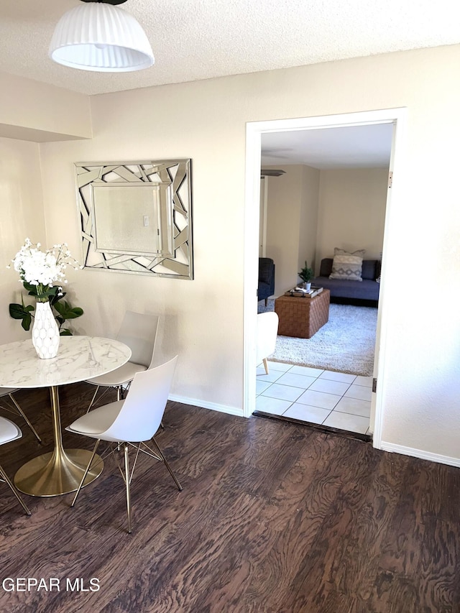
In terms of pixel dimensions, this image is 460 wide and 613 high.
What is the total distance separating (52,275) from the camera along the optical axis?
8.16 ft

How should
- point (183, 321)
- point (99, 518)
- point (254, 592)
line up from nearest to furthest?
point (254, 592), point (99, 518), point (183, 321)

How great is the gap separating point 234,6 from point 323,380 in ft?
10.1

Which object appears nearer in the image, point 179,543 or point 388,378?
point 179,543

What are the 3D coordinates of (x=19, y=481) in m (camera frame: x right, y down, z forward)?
(-1.22, 1.01, 2.62)

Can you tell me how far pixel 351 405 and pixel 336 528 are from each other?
1472 millimetres

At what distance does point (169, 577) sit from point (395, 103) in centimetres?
270

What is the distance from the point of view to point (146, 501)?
8.07 ft

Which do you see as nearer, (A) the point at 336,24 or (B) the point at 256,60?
(A) the point at 336,24

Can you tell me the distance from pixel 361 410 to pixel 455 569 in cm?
158

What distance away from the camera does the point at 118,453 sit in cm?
293

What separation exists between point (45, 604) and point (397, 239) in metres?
2.52

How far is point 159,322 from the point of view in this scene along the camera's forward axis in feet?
12.1

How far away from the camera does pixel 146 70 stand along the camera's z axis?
9.52 feet

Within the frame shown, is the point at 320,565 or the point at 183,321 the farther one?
the point at 183,321

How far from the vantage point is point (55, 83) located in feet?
10.7

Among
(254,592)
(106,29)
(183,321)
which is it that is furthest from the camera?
(183,321)

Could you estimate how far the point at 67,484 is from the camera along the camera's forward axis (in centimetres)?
259

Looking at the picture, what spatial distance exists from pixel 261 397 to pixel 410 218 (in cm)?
188

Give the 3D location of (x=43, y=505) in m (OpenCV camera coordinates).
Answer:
(-1.00, 1.07, 2.43)

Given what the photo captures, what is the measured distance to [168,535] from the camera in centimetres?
221

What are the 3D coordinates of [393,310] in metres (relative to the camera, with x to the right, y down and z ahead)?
(1.01, 0.02, 2.79)

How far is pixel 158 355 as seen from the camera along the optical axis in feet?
12.3
